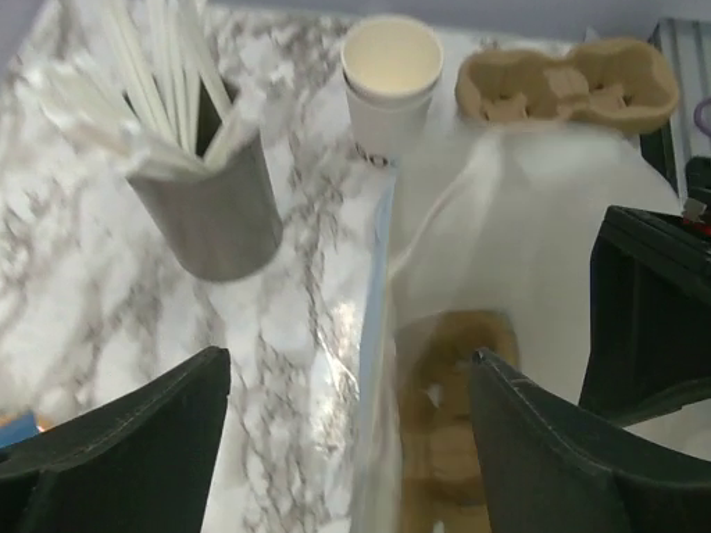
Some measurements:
Q: Who's closer to the camera, the brown cardboard cup carrier at (457,426) or the lidless cream paper cup at (390,72)?
A: the brown cardboard cup carrier
Q: How far are the brown cardboard cup carrier at (457,426) and the lidless cream paper cup at (390,72) from each other?
A: approx. 12.4 inches
Q: How far is the point at (260,530) from me, looking through this camera?
A: approx. 16.3 inches
Q: The point at (604,72): how much farther than the point at (464,474)?
A: approx. 7.4 inches
Q: Say the depth of the point at (125,118).
A: approx. 15.2 inches
Q: the point at (646,365) or the point at (42,290) nearer to camera
A: the point at (646,365)
Q: Could you estimate how far the point at (318,208) is from the camera?
A: approx. 21.5 inches
Q: What is the direct line distance between the point at (646,365) and the point at (42,290)?
A: approx. 20.1 inches
